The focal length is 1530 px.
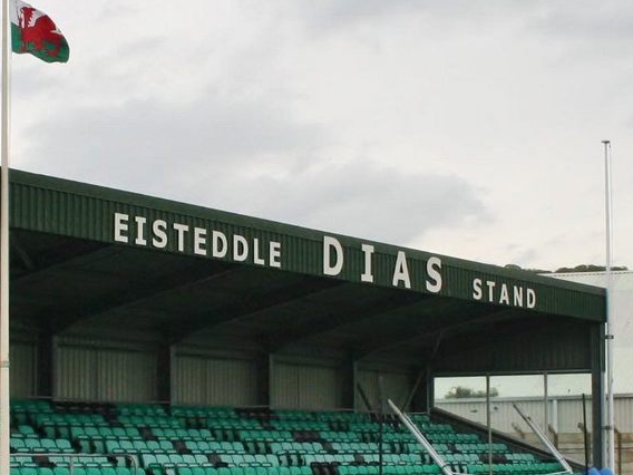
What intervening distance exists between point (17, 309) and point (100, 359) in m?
4.06

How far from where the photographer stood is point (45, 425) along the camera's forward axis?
36654 mm

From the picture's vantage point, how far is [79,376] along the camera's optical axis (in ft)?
133

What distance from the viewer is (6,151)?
28.4 m

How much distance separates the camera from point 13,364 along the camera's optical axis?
38654 mm

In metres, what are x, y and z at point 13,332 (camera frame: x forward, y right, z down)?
(38.43, -7.63, 2.40)

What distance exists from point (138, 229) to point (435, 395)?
25842mm

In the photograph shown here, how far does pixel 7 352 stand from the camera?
27929 mm

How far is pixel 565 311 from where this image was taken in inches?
1961

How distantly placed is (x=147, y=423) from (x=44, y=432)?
504 centimetres

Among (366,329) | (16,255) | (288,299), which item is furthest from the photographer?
(366,329)

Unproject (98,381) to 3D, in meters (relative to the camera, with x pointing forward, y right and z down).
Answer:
(41.24, -5.90, 3.90)

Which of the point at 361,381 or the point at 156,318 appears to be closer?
the point at 156,318

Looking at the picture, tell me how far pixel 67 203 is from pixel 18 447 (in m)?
6.90

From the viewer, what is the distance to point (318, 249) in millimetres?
38228

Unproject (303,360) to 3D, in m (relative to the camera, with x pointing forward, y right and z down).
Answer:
(50.03, -0.42, 4.04)

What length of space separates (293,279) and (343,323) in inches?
265

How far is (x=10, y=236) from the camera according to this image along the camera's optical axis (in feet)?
101

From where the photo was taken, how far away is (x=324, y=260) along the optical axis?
38439 millimetres

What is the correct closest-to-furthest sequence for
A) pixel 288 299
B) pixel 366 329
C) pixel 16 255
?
pixel 16 255, pixel 288 299, pixel 366 329

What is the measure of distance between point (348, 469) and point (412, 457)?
456cm

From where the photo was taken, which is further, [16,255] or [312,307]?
[312,307]
